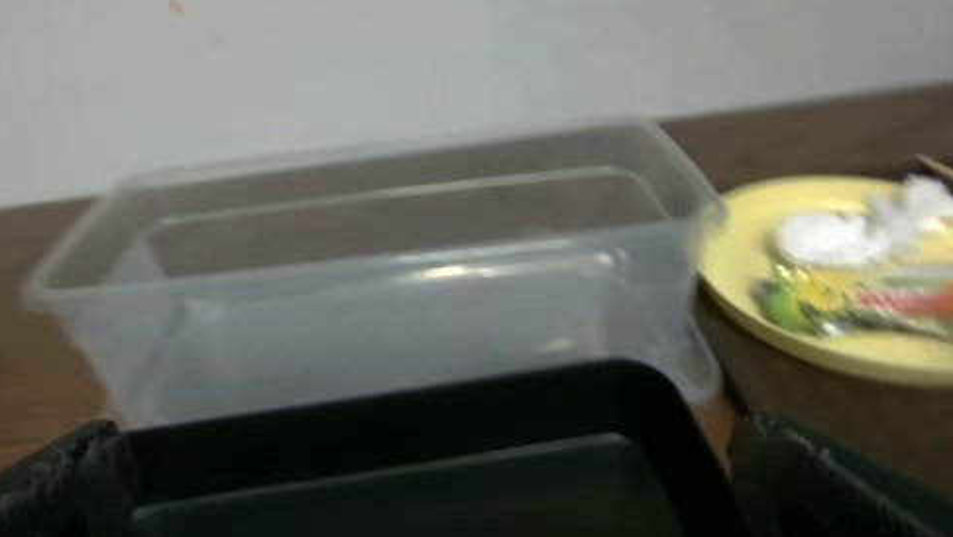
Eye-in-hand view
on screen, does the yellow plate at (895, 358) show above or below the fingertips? Above.
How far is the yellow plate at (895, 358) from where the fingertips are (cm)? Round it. 32 cm.
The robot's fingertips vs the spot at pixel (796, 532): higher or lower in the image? Higher.
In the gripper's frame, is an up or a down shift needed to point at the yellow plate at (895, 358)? Down.
